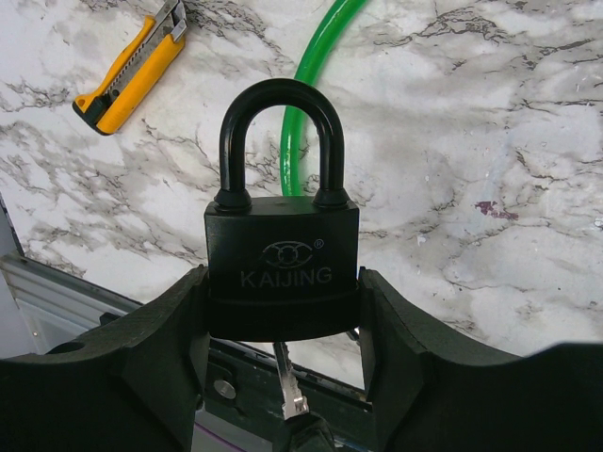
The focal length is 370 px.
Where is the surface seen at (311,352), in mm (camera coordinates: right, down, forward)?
(6, 118, 356)

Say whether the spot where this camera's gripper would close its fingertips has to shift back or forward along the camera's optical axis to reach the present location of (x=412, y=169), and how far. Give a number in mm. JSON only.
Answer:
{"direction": "forward", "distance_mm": 87}

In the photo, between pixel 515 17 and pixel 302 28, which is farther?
pixel 302 28

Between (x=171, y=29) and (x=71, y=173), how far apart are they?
21.3 cm

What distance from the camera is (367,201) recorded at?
0.850 ft

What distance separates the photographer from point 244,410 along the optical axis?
1.468ft

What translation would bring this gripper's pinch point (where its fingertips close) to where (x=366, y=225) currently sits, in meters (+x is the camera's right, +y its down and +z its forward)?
(0.051, -0.023, 0.119)

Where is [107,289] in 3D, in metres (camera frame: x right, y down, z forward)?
(-0.241, 0.072, 0.449)

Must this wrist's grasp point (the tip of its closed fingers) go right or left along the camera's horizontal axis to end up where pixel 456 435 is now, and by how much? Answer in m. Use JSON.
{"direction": "right", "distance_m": 0.031}

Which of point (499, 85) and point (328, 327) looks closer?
point (328, 327)

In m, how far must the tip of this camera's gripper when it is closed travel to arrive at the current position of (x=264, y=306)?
0.026

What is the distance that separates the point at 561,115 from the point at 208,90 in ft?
0.729

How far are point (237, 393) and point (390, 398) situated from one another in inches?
15.54

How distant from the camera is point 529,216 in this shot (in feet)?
0.727

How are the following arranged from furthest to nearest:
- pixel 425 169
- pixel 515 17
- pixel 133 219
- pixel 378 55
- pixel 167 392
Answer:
1. pixel 133 219
2. pixel 425 169
3. pixel 378 55
4. pixel 515 17
5. pixel 167 392

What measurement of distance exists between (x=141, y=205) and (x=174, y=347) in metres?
0.293

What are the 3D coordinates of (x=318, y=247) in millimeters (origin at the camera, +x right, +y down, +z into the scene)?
(5, 6, 123)

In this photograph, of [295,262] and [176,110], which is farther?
[176,110]

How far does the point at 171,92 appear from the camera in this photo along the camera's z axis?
281mm

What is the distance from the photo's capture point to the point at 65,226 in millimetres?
422

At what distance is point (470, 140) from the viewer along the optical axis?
215 millimetres

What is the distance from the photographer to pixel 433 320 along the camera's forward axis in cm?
9.1

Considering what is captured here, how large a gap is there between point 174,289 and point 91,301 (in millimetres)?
436

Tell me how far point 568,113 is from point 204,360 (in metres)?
0.212

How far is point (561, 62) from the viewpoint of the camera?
183 millimetres

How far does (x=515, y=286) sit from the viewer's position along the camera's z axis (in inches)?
9.65

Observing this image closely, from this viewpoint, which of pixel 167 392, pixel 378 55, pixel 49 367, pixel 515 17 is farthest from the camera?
pixel 378 55
